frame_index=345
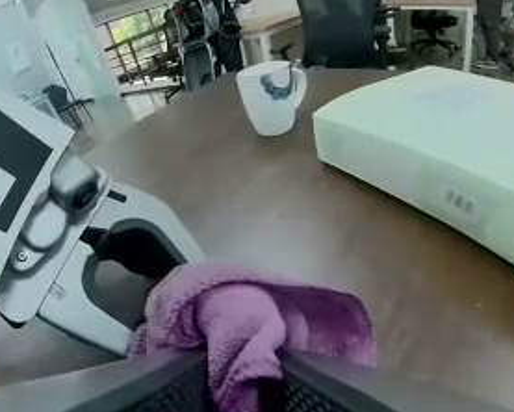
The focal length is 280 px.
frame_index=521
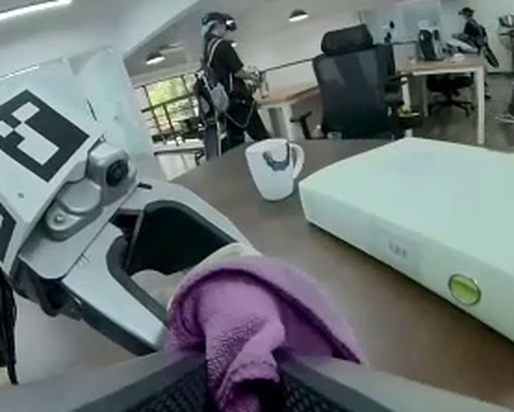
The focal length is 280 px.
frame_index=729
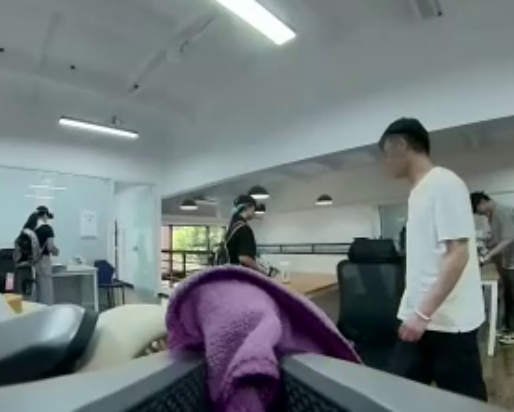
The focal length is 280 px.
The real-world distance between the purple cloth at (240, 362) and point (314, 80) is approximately 389.8 centimetres.
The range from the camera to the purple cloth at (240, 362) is 8.2 centimetres.
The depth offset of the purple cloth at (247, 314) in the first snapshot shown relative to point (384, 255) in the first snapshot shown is -11.6 centimetres.
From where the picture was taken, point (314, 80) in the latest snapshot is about 350.3 centimetres away.
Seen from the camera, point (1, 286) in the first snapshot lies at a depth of 10.9 centimetres.
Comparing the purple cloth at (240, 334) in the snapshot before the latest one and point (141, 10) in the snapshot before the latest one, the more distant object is point (141, 10) in the snapshot before the latest one.
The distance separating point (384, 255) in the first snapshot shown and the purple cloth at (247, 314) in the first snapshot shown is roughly 15.6 centimetres.
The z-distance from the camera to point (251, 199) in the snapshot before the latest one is 53.7 centimetres.
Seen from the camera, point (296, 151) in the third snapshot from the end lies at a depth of 36.5 centimetres.
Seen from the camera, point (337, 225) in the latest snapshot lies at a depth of 540.4 centimetres.
